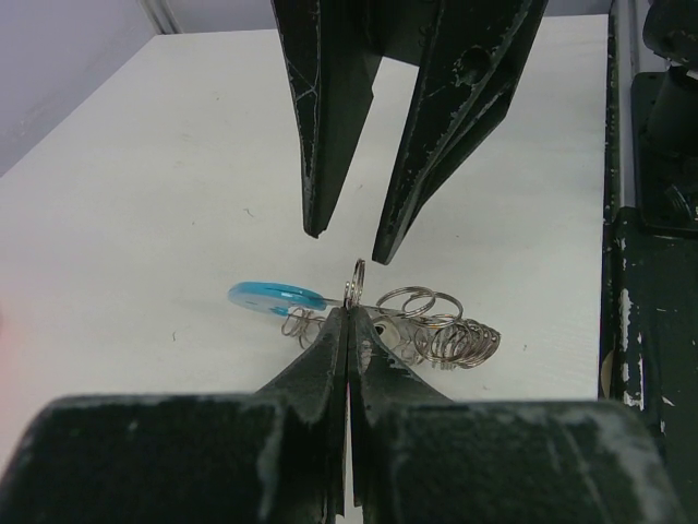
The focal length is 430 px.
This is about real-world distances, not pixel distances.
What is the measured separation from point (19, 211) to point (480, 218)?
1.699 feet

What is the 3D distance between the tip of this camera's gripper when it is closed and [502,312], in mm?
184

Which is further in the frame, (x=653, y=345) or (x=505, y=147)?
(x=505, y=147)

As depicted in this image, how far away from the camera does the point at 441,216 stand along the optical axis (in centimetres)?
36.2

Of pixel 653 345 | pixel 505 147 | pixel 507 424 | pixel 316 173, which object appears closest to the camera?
pixel 507 424

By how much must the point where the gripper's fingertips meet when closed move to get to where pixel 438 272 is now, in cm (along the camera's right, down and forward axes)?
(6.7, -1.1, 18.0)

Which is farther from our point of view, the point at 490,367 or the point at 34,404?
the point at 34,404

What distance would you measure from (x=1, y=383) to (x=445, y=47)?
0.426 m

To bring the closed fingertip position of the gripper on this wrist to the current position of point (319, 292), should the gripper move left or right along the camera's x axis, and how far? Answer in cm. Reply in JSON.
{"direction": "left", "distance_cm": 2.7}

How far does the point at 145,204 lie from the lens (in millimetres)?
453

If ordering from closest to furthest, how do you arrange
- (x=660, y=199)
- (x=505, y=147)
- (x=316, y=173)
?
(x=316, y=173) < (x=660, y=199) < (x=505, y=147)

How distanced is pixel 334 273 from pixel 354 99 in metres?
0.210

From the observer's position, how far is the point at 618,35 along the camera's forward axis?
46.5 centimetres

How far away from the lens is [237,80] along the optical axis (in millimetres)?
577

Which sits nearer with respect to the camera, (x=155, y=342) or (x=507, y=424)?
(x=507, y=424)

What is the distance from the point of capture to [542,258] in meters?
0.319

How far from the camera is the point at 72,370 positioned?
34.1 centimetres

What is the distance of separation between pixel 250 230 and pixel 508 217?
0.229 m

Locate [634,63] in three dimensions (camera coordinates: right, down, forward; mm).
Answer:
(284, -201, 429)

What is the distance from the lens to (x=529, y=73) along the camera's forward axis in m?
0.460

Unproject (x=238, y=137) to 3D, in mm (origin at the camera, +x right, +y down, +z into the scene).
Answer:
(-137, -144, 494)

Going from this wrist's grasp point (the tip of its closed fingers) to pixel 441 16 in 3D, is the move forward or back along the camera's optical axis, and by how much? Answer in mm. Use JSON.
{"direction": "back", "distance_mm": 48}

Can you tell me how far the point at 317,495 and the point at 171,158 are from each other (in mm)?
509

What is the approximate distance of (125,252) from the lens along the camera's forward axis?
0.413m

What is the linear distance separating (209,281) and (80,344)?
119mm

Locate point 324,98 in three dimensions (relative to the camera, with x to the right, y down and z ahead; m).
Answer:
(-0.010, -0.049, 0.129)

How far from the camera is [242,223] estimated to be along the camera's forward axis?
40.6 centimetres
